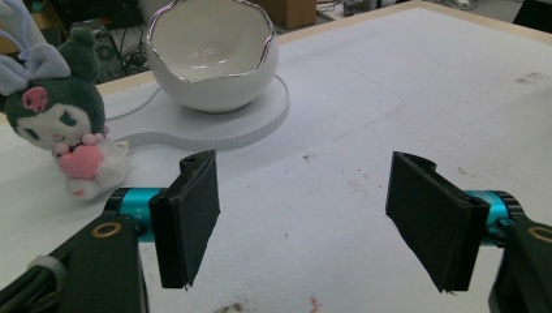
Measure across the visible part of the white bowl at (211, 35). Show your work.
True size ≈ 12.3 cm
Opposite edges: (149, 56), (277, 56)
Apparent size = 277 - 149 = 128 px
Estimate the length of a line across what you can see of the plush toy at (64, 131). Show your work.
True size ≈ 11.9 cm
Opposite edges: (38, 43), (85, 198)
Apparent size = √((85 - 38)² + (198 - 43)²) = 162 px
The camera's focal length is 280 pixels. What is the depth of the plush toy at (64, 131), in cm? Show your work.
Depth = focal length × true size / apparent size = 280 × 11.9 / 162 = 20.6 cm
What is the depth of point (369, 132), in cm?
30.6
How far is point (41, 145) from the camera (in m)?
0.215
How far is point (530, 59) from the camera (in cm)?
42.5
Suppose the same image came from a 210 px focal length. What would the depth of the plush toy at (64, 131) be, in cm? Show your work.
Depth = focal length × true size / apparent size = 210 × 11.9 / 162 = 15.4 cm
